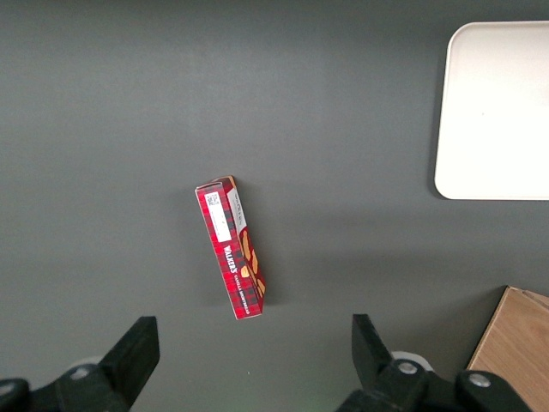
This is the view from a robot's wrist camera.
Input: In this photo, does the spot at pixel (97, 269) lie less than 50 inches from the point the shot was taken from? True or false?
Output: true
Input: Of the spot at pixel (47, 335) and the spot at pixel (403, 217), which lies nearer to the camera?
Output: the spot at pixel (403, 217)
Input: How far is it from the spot at pixel (75, 57) over to the spot at pixel (107, 131)? Use inches.
Output: about 4.9 inches
Input: What's the distance to the spot at pixel (75, 57) from the camera position? Use inches.
Output: about 21.1 inches
Input: Estimate the real-world distance between the spot at pixel (531, 143) and the spot at pixel (403, 217). Use inches.
Output: about 8.9 inches
Input: Estimate the distance from the camera to the spot at pixel (459, 39). Use inches.
Output: about 19.5 inches
Input: Give me the depth of the spot at pixel (531, 143). Use inches.
Output: about 20.6 inches
